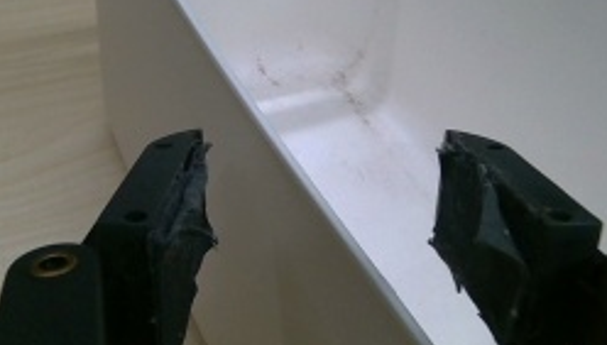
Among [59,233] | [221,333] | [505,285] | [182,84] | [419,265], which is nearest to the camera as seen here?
[505,285]

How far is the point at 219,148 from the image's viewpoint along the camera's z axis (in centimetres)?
13.7

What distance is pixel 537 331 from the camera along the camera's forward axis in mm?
80

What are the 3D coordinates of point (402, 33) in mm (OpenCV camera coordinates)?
(59, -84, 319)

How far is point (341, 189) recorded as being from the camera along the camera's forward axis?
0.30 metres

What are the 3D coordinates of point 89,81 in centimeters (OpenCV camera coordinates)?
(-12.5, -5.3, 30.2)

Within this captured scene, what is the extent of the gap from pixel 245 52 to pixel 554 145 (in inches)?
6.97

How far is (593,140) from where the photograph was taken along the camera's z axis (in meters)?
0.25

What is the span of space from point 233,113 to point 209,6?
0.20 m

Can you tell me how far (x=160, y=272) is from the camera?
7.4 centimetres

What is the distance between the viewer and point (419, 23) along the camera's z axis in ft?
1.02

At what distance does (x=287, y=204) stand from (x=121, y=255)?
0.116ft

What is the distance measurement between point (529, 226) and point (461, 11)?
237 mm

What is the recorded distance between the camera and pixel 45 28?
32.1cm

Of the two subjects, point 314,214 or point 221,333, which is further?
point 221,333

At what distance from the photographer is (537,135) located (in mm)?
270

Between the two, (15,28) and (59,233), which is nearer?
(59,233)

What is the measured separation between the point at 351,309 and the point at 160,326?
0.03 m

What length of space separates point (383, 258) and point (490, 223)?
19.4 cm

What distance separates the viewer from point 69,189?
0.837ft

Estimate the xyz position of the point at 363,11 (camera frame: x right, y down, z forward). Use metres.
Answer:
(0.037, -0.100, 0.326)

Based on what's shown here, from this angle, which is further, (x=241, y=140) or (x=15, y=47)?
(x=15, y=47)

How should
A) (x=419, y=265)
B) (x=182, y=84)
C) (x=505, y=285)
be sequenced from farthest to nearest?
(x=419, y=265) → (x=182, y=84) → (x=505, y=285)
